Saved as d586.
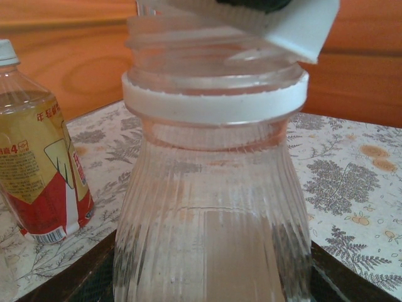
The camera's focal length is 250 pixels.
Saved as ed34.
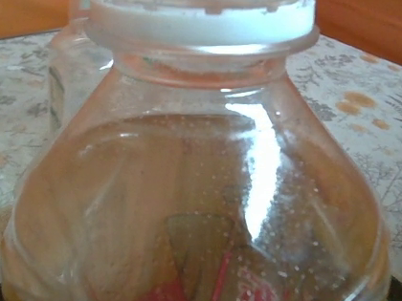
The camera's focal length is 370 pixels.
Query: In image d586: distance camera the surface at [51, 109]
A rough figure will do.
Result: 8 inches.
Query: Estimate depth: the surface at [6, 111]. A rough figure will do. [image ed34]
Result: 12 inches.
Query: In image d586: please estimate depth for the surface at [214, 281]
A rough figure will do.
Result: 2 inches.
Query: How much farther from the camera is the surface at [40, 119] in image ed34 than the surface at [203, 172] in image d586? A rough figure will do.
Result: 10 inches.
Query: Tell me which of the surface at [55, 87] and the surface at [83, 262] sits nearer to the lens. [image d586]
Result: The surface at [83, 262].
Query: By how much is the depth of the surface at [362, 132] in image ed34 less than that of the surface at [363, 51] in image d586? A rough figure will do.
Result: 3 inches.
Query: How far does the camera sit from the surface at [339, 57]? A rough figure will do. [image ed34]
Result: 23 inches.
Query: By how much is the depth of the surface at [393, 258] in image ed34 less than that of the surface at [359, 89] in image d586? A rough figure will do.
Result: 10 inches.
